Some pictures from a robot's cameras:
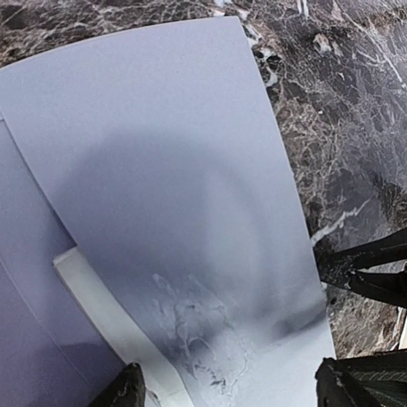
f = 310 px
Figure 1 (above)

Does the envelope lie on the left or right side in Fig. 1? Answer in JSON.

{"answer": "left"}

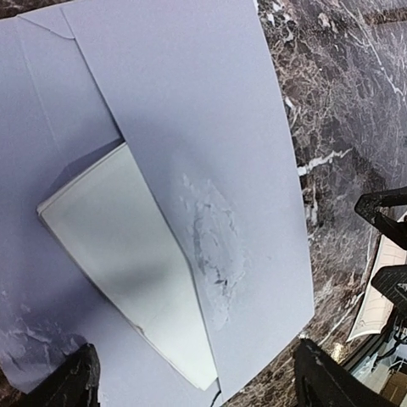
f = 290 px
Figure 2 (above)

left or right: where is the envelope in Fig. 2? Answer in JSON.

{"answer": "left"}

